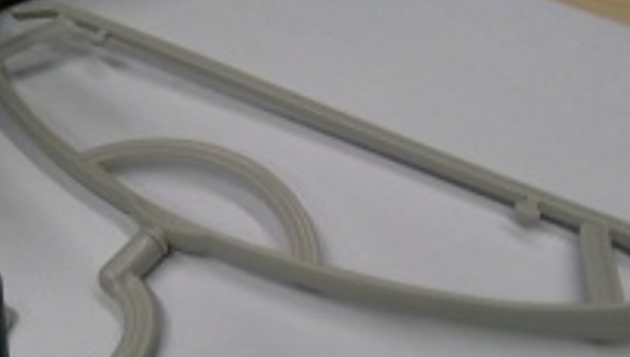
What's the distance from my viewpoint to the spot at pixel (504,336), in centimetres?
About 22.9 cm
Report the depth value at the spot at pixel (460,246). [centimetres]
About 26.2 cm
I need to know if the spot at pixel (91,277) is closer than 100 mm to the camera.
No
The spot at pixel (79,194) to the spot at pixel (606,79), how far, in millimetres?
About 262 mm
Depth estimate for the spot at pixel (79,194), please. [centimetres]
About 28.0 cm
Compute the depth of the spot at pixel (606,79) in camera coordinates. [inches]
About 13.9 in
